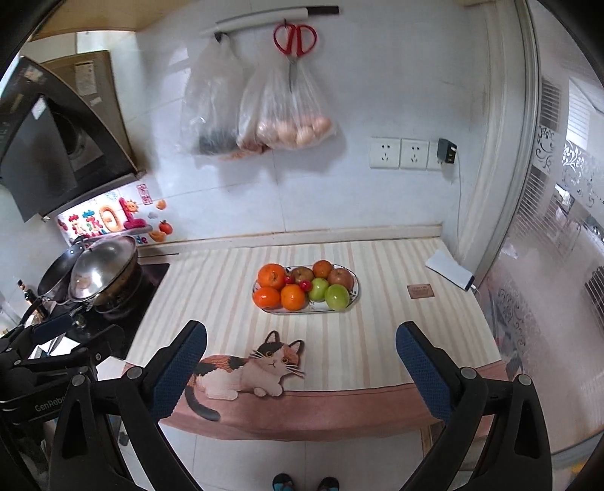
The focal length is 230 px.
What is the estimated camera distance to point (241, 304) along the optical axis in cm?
60.5

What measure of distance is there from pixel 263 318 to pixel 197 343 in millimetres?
479

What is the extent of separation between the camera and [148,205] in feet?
2.24

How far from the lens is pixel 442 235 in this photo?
71.9cm

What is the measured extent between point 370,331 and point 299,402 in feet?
0.74

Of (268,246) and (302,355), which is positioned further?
(268,246)

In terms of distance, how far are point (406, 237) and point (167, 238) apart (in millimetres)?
864

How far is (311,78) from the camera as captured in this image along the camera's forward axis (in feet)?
1.35

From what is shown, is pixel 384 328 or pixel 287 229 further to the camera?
pixel 287 229

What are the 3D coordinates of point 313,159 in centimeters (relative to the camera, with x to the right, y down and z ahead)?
(3.6, -26.1, 59.0)

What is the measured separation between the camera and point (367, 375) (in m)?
0.42

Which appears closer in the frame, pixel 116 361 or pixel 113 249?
pixel 116 361

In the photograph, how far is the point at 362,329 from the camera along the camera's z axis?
20.09 inches

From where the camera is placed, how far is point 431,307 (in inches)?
20.70

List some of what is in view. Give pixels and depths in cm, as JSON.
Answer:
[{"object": "oval patterned plate", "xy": [355, 295], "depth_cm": 56.3}]

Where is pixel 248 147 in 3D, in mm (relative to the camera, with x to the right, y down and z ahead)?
(-116, -244, 471)

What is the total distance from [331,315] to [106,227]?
3.169 feet

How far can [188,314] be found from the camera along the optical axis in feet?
1.93
